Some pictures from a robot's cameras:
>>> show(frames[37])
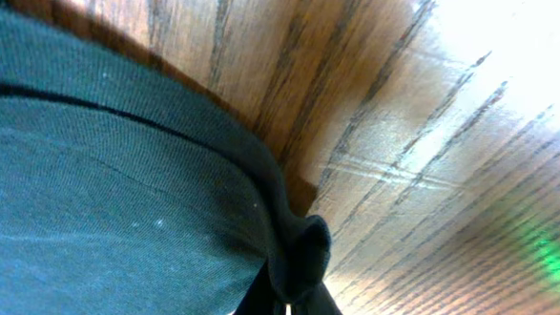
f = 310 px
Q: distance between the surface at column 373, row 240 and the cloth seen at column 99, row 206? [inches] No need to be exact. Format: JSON {"value_in": 3}
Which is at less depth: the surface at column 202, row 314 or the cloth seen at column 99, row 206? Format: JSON {"value": "cloth seen at column 99, row 206"}
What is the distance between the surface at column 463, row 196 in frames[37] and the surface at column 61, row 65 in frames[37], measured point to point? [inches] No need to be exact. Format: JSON {"value_in": 4}
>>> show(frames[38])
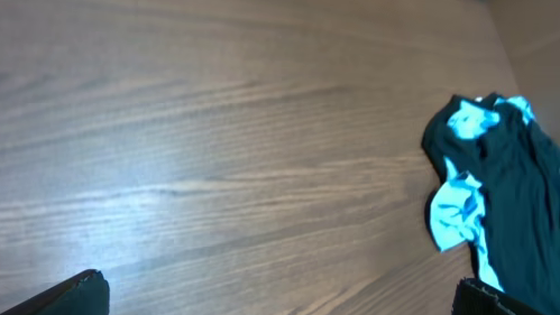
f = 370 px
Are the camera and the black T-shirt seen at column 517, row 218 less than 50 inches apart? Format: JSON {"value": true}
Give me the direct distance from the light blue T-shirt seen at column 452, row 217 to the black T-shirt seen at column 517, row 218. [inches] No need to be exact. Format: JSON {"value_in": 8}
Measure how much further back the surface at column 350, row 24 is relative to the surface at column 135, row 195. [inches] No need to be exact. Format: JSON {"value_in": 10}
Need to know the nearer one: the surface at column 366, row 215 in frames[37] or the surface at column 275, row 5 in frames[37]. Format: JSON {"value": "surface at column 275, row 5 in frames[37]"}
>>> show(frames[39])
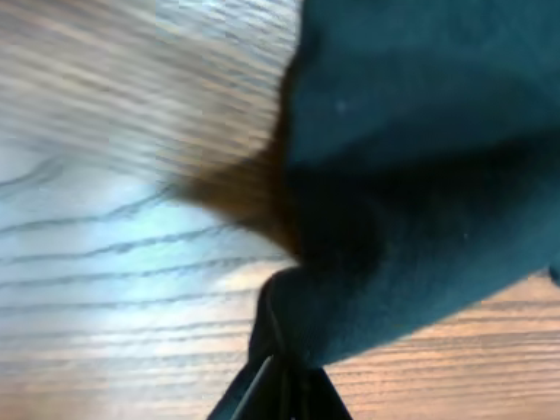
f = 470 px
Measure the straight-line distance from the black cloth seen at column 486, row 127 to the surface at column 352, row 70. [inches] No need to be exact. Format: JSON {"value_in": 2}
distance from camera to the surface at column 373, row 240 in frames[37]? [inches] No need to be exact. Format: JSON {"value_in": 3}
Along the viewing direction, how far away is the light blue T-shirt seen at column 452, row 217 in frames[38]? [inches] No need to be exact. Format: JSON {"value_in": 23}
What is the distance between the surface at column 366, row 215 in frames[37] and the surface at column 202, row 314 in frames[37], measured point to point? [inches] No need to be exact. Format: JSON {"value_in": 3}
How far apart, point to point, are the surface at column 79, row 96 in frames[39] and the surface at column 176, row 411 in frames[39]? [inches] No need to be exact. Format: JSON {"value_in": 5}
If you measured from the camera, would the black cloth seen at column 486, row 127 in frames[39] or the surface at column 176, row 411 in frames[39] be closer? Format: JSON {"value": "black cloth seen at column 486, row 127 in frames[39]"}
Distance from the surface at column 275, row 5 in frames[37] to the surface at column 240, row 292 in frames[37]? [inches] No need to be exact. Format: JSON {"value_in": 4}
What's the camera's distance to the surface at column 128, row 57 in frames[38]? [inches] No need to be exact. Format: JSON {"value_in": 16}
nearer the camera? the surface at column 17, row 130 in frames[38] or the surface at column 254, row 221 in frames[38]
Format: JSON {"value": "surface at column 17, row 130 in frames[38]"}
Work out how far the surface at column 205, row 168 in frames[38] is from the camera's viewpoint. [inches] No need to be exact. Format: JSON {"value_in": 16}
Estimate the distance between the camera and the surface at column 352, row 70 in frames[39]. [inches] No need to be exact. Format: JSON {"value_in": 5}
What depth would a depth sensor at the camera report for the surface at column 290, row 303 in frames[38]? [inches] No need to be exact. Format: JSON {"value_in": 16}
